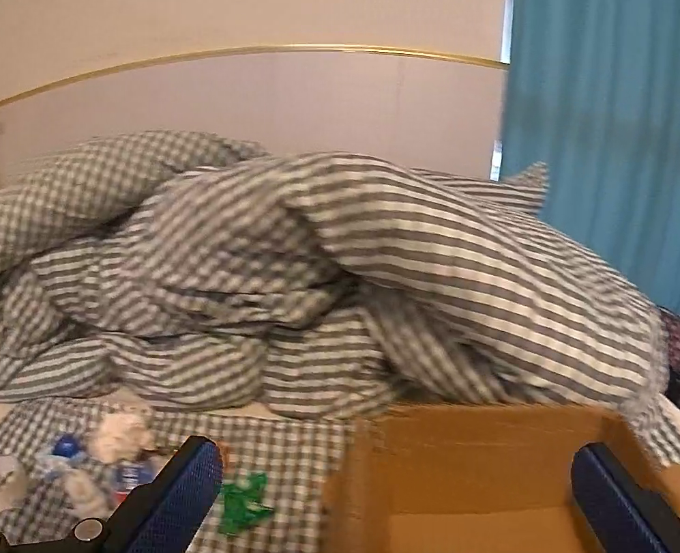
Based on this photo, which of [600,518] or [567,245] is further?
[567,245]

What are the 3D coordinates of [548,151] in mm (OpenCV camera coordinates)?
(712, -459, 1313)

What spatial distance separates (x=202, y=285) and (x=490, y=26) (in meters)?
1.191

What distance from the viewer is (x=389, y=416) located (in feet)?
1.150

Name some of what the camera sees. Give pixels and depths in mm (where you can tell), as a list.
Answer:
- tape roll (0,476)
- box (467,463): 359 mm

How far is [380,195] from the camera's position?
1.343 feet

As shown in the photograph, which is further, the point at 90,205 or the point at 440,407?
the point at 90,205

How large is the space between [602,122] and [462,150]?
57.4 centimetres

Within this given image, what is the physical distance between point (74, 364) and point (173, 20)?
115.0 centimetres

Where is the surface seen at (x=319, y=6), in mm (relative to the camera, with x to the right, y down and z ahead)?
(-93, -842, 1124)

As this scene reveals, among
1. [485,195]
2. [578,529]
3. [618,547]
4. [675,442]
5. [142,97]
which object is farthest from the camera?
[142,97]

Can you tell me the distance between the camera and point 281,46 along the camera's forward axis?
1178 millimetres

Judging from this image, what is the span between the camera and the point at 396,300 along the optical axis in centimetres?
47.3

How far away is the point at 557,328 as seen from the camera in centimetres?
34.4

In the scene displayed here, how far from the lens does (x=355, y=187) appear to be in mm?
423

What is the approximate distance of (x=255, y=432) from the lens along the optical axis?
0.516 m

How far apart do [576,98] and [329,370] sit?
132.3cm

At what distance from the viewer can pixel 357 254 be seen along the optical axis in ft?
1.448
